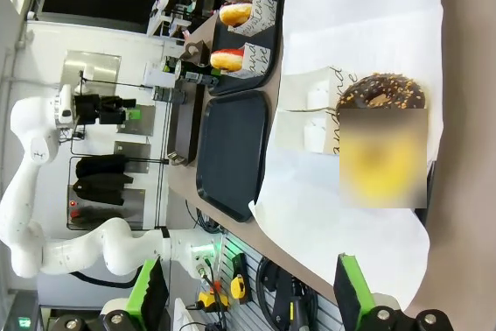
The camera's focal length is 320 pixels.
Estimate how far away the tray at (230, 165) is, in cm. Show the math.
Real size ≈ 26.9 cm
Opposite edges: (225, 214), (238, 94)
Size in pixels = √((238 − 225)² + (214 − 94)²) = 121 px
Distance = focal length × real size / size in pixels = 320 × 26.9 / 121 = 71.1 cm
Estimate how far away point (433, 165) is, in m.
0.274
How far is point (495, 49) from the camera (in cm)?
20.8
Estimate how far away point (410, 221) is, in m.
0.284
